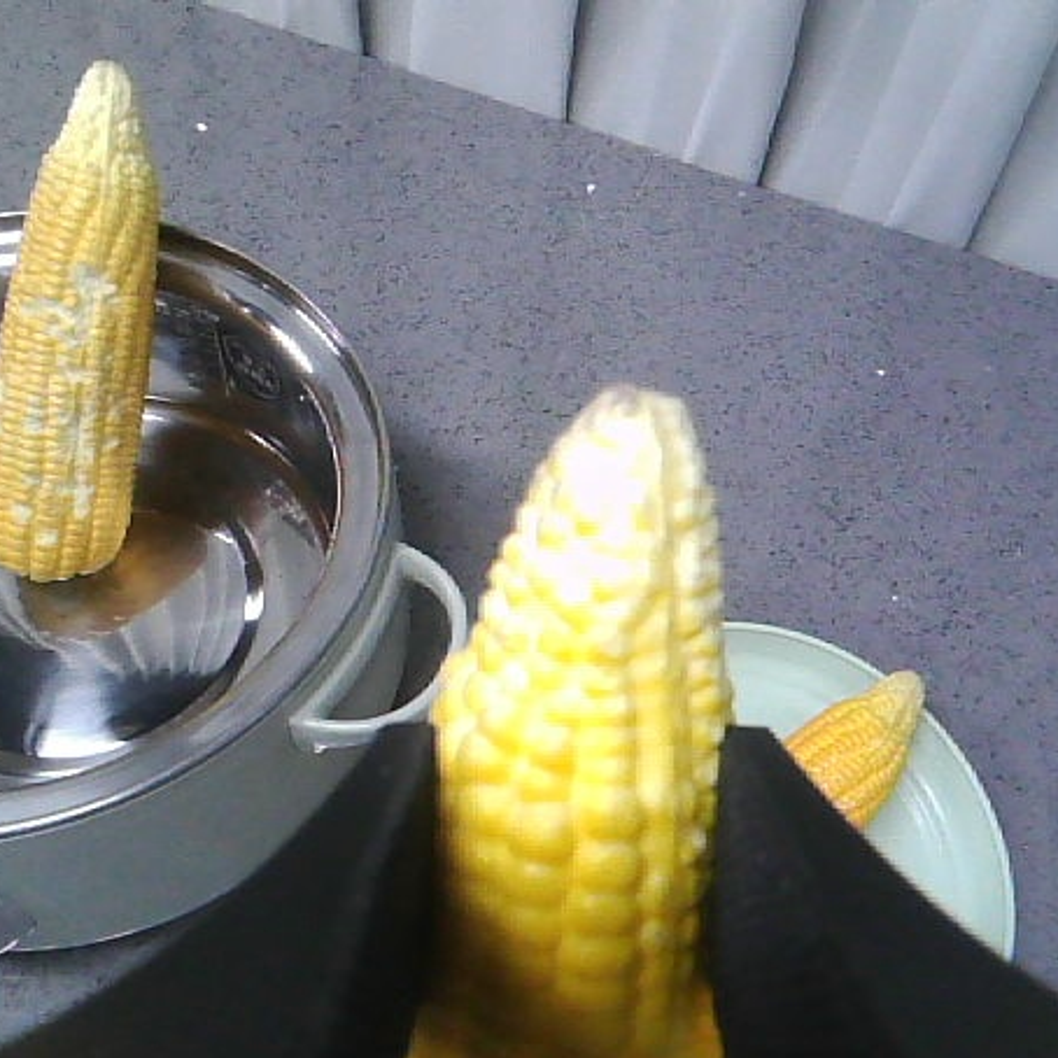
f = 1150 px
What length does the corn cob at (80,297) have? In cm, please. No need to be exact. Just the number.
18

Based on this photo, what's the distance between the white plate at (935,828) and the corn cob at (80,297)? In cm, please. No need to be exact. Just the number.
36

